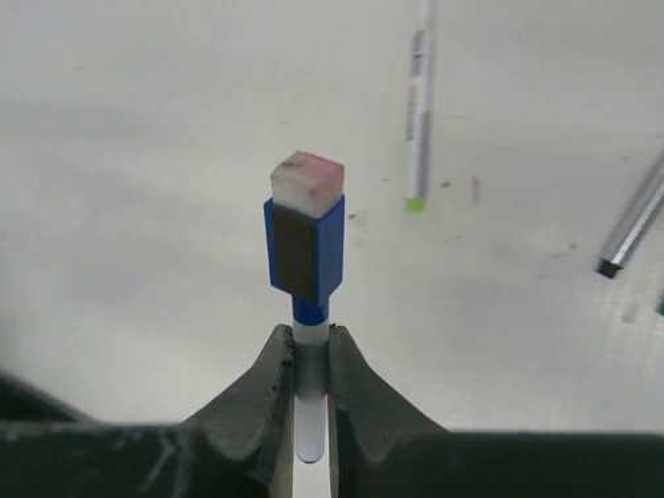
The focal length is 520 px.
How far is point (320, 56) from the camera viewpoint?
32.0 cm

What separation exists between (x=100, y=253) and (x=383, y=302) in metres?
0.23

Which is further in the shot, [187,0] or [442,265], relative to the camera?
[187,0]

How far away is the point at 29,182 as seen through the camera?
1.423 ft

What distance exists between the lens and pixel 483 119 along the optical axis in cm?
28.0

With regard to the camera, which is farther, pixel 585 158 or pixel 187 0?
pixel 187 0

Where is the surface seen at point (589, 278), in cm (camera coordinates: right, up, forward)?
(12.8, -1.5, 25.9)

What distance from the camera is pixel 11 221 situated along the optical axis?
445 millimetres

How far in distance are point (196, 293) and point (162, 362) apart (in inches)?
2.47

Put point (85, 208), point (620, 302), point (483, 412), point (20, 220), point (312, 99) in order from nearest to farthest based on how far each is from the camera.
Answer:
point (620, 302)
point (483, 412)
point (312, 99)
point (85, 208)
point (20, 220)

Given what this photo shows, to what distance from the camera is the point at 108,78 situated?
39.4cm

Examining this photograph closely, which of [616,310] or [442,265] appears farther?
[442,265]

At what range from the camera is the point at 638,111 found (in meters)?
0.25

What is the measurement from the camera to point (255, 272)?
0.34 meters

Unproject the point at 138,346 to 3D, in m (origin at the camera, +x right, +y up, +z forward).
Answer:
(-0.148, -0.074, 0.385)

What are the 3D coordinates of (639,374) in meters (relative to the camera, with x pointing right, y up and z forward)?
(0.150, -0.061, 0.250)

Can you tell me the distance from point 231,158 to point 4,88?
0.823ft

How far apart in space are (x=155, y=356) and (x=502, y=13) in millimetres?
317

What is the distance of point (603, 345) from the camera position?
0.26 metres

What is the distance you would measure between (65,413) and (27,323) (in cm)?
8.7

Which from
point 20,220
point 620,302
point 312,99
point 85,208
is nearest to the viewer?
point 620,302

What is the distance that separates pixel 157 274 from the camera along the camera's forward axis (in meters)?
0.38

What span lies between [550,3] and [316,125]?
0.14m
